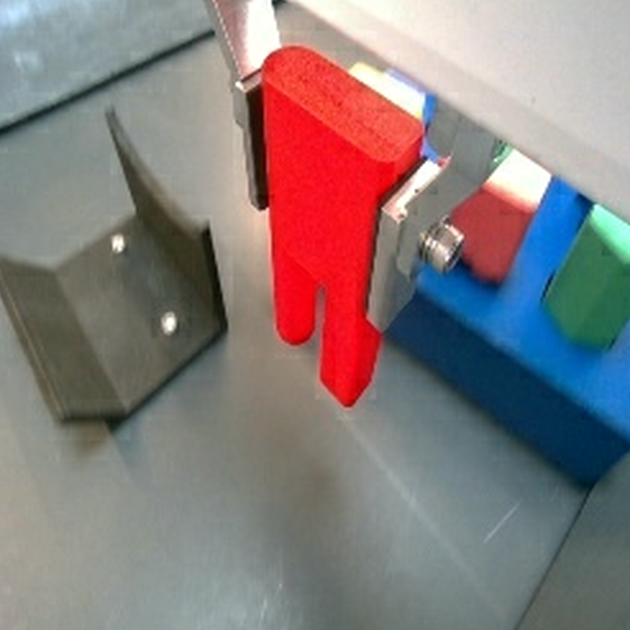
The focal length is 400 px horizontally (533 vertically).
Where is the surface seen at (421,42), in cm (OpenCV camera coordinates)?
(2.0, -3.8, 7.4)

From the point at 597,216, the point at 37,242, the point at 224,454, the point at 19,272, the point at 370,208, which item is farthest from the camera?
the point at 37,242

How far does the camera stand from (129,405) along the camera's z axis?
0.797 ft

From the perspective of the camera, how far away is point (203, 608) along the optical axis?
0.200 metres

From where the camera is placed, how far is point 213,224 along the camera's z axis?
328mm

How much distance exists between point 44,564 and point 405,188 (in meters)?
0.232

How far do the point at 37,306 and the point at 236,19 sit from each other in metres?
0.211

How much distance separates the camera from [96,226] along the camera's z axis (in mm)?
325

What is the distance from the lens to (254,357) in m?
0.270

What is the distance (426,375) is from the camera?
0.266 metres

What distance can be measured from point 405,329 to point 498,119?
0.196 metres

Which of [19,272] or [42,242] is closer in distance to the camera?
[19,272]

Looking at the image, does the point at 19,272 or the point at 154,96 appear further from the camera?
the point at 154,96

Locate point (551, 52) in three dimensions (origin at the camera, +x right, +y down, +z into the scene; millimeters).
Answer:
(35, -29, 59)

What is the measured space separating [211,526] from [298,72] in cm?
18.1

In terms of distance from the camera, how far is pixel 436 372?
26.3 cm

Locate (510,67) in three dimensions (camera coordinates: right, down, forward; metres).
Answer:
(0.031, -0.030, 0.064)

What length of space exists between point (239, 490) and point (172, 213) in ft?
0.434

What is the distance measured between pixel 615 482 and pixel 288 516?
7.08 inches

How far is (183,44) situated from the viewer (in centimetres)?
45.9

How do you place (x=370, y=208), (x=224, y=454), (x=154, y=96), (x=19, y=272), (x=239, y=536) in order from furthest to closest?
1. (x=154, y=96)
2. (x=19, y=272)
3. (x=224, y=454)
4. (x=239, y=536)
5. (x=370, y=208)

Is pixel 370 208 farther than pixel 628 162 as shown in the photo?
Yes

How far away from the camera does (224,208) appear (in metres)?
0.336
